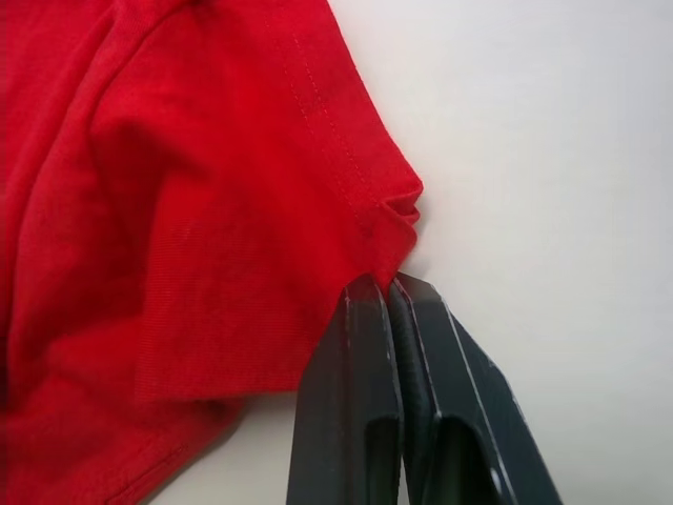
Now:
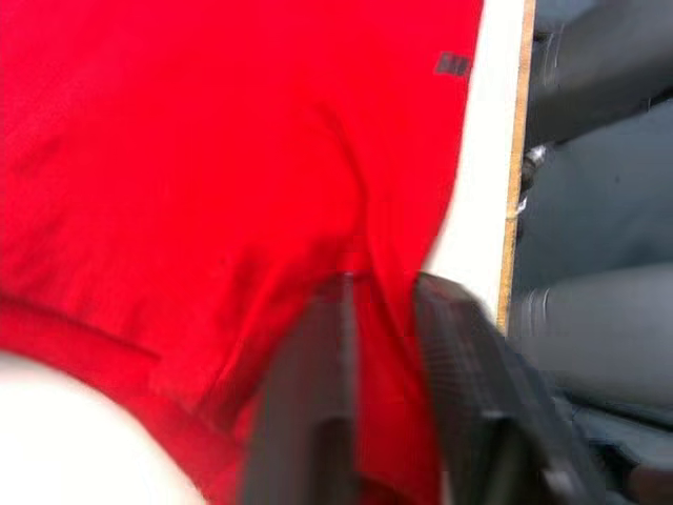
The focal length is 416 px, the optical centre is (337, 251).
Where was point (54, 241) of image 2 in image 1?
out of view
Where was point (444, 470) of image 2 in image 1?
on the gripper
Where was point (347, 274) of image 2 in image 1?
moved
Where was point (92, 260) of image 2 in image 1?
out of view
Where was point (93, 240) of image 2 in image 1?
out of view
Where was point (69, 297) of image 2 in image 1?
out of view
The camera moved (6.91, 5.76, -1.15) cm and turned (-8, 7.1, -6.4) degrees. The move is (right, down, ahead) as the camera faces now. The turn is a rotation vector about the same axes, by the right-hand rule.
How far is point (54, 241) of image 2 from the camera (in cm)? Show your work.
In image 1: out of view, so can't triangulate
Estimated depth ≈ 8.9 cm
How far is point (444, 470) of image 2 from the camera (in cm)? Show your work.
In image 1: it moves with the camera, so can't triangulate
Estimated depth ≈ 7.2 cm
